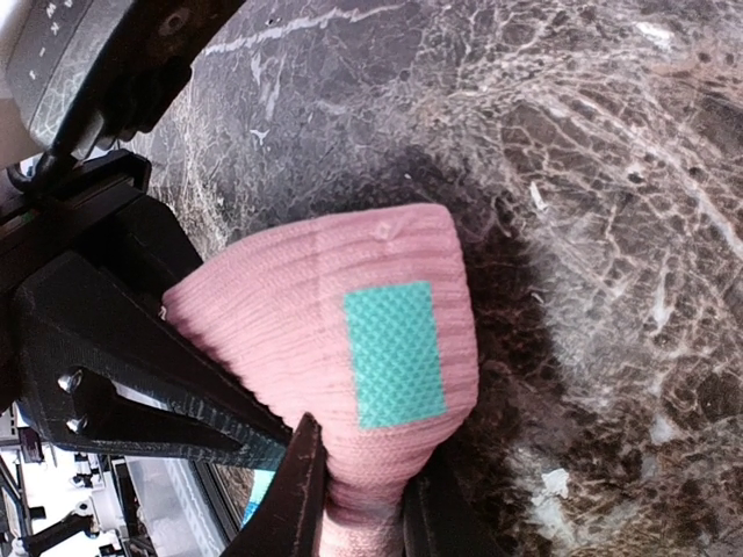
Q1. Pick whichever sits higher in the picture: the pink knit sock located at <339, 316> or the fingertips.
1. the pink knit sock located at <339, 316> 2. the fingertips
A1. 1

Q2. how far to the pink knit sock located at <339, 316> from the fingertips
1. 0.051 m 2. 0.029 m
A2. 2

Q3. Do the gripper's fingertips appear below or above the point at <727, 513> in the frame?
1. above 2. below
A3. 1

